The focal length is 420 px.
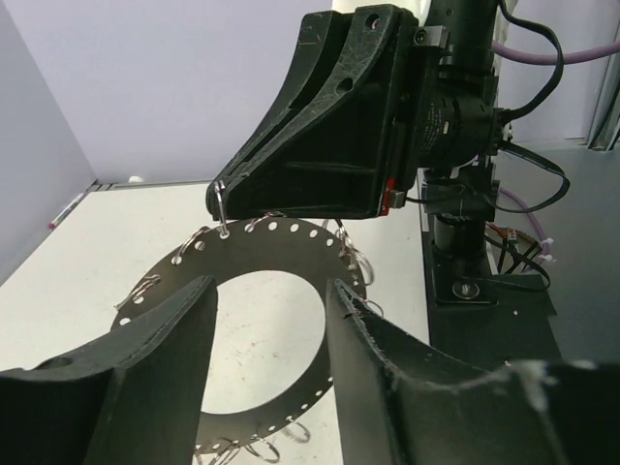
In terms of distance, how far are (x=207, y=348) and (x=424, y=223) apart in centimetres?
55.8

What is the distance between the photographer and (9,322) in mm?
615

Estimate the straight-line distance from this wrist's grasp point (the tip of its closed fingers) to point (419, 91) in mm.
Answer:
127

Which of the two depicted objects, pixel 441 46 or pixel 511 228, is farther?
pixel 511 228

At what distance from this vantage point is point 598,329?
1.510 ft

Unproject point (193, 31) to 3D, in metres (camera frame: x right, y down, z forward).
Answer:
(-0.210, -0.360, 0.741)

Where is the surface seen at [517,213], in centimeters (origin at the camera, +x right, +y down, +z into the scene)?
(30.3, -2.8, 63.1)

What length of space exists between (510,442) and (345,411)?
0.237ft

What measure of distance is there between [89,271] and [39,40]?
0.49 m

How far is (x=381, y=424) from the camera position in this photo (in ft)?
0.21

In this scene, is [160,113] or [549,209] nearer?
[549,209]

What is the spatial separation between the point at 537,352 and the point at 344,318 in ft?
1.39

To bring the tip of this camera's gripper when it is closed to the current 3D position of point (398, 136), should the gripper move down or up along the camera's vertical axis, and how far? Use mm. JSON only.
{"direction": "up", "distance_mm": 67}

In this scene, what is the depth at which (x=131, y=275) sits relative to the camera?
25.99 inches

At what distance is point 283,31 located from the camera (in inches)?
28.26

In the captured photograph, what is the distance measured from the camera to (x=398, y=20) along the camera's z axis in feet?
0.63

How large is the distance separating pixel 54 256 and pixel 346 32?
728 mm

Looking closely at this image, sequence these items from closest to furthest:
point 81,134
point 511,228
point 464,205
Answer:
point 464,205 < point 511,228 < point 81,134

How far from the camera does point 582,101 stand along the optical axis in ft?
2.36

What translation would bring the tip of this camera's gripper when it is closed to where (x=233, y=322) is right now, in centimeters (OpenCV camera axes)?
(-8.7, 10.0, 39.9)

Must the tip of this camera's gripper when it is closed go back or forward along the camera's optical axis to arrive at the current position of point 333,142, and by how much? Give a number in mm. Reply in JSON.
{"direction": "forward", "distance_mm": 51}

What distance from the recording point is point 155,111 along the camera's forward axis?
0.85m

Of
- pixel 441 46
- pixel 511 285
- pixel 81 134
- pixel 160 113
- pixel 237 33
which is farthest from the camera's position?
pixel 81 134

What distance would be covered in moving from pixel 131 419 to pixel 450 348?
44.8 centimetres

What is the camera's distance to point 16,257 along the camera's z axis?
0.78 metres

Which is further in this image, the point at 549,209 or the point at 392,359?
the point at 549,209

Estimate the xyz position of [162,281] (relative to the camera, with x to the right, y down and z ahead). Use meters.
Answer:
(-0.061, 0.020, 0.169)
